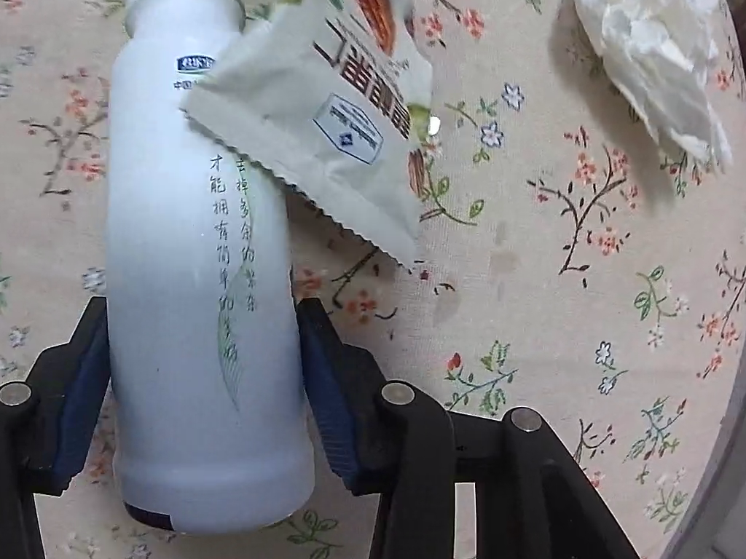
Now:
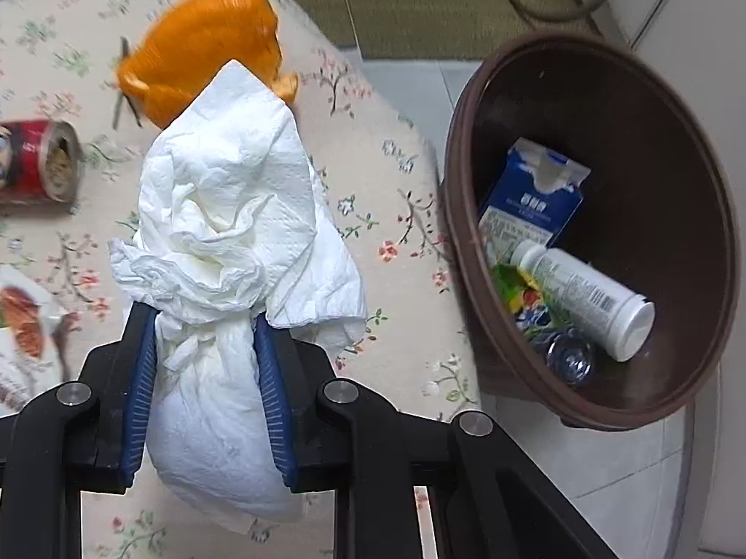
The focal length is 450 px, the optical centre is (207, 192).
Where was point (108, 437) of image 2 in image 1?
on the gripper
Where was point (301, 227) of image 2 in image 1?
moved
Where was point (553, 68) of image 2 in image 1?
out of view
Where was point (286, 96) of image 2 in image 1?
out of view
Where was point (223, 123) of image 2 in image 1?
moved
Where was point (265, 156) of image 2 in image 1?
moved
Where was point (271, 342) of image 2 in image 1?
on the gripper
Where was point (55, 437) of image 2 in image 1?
on the gripper
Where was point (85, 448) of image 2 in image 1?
on the gripper
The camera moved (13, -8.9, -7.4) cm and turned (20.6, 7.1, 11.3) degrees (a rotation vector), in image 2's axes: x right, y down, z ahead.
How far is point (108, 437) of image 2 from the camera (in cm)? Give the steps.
In image 1: it moves with the camera, so can't triangulate
Estimated depth ≈ 6.8 cm
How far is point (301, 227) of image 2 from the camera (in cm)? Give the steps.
In image 1: it moved, so can't triangulate
Estimated depth ≈ 8.9 cm
